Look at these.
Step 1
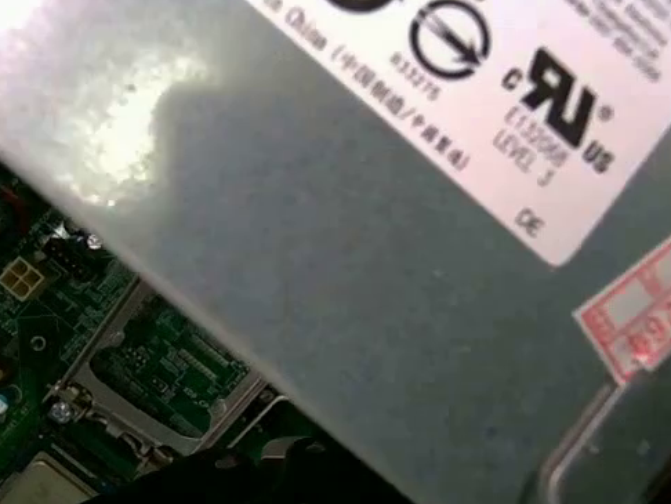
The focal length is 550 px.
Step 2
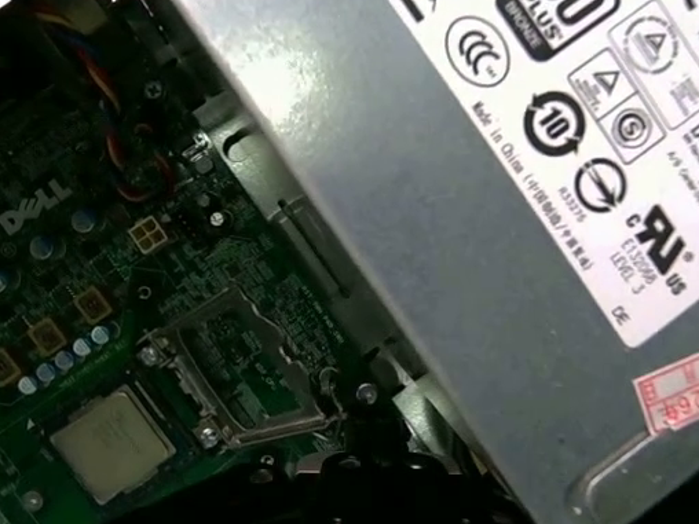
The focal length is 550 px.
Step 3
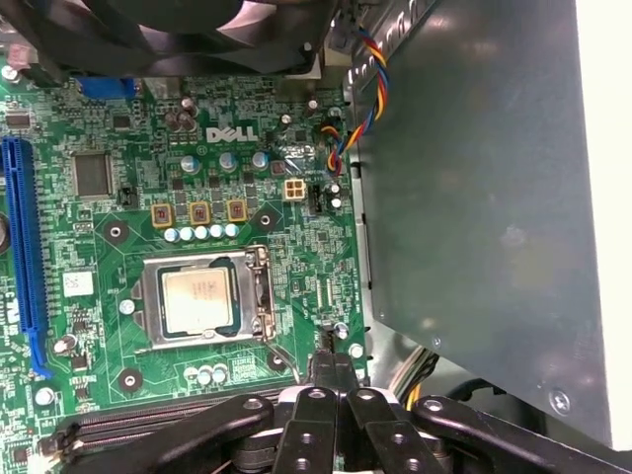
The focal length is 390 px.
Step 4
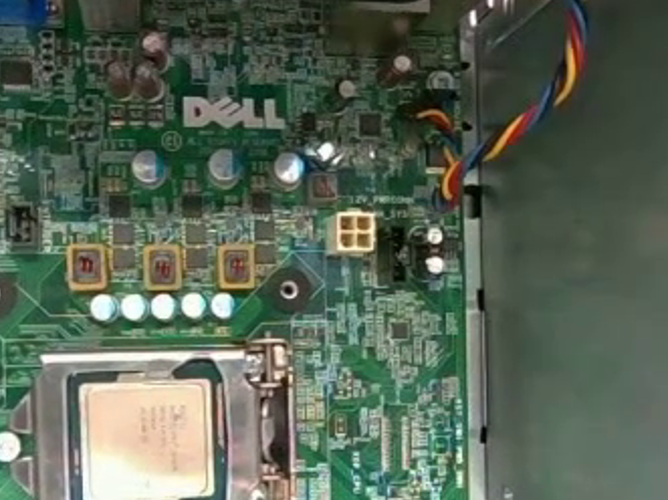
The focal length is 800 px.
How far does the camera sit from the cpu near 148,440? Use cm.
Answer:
19.5
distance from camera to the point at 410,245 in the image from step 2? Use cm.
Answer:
5.7
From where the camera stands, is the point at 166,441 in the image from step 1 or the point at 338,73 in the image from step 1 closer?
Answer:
point at 338,73 in the image from step 1
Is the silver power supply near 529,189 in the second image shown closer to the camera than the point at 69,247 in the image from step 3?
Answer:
Yes.
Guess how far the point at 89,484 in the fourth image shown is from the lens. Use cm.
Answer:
19.2
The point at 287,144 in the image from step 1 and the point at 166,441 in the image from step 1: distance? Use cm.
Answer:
16.0
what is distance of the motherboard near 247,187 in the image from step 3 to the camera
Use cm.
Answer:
20.7
